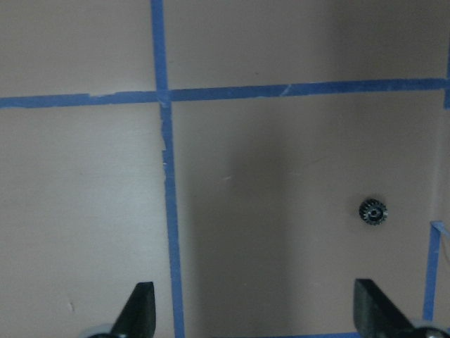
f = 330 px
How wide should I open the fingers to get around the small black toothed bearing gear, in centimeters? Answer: about 2.4 centimeters
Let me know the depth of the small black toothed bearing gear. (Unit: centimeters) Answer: about 29.2 centimeters
